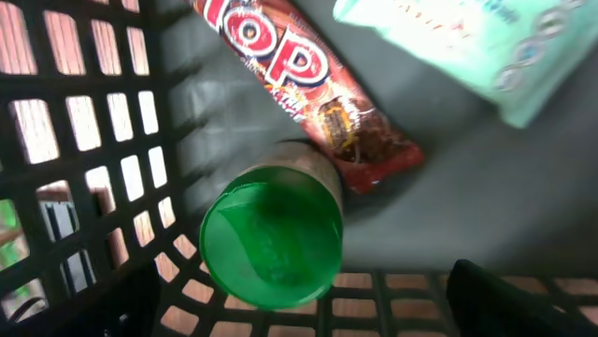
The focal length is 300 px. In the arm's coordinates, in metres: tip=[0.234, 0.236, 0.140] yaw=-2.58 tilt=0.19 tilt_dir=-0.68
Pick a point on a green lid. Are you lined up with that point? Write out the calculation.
Green lid: at (272, 237)
Where the gripper would land: (304, 222)
Error right in the image ≈ -0.014 m
Error up in the image ≈ -0.008 m
Image right, in the arm's axes = (cos(yaw), sin(yaw)) = (cos(-2.58), sin(-2.58)) = (-0.846, -0.533)
Image up, in the arm's axes = (-sin(yaw), cos(yaw)) = (0.533, -0.846)
Move = error right × image right + error up × image up = -0.014 × (-0.846, -0.533) + (-0.008) × (0.533, -0.846) = (0.008, 0.014) m
Goal = tip + move = (0.234, 0.236) + (0.008, 0.014) = (0.242, 0.250) m
Distance to move = √(0.008² + 0.014²) = 0.016 m
Lined up (within 0.02 m)? 0.016 < 0.02, so yes
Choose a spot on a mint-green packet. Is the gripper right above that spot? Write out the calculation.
Mint-green packet: at (467, 42)
Where the gripper would land: (304, 222)
Error right in the image ≈ 0.084 m
Error up in the image ≈ 0.081 m
Image right, in the arm's axes = (cos(yaw), sin(yaw)) = (cos(-2.58), sin(-2.58)) = (-0.846, -0.533)
Image up, in the arm's axes = (-sin(yaw), cos(yaw)) = (0.533, -0.846)
Move = error right × image right + error up × image up = 0.084 × (-0.846, -0.533) + 0.081 × (0.533, -0.846) = (-0.028, -0.113) m
Goal = tip + move = (0.234, 0.236) + (-0.028, -0.113) = (0.206, 0.123) m
Distance to move = √((-0.028)² + (-0.113)²) = 0.116 m
Lined up (within 0.02 m)? 0.116 ≥ 0.02, so no
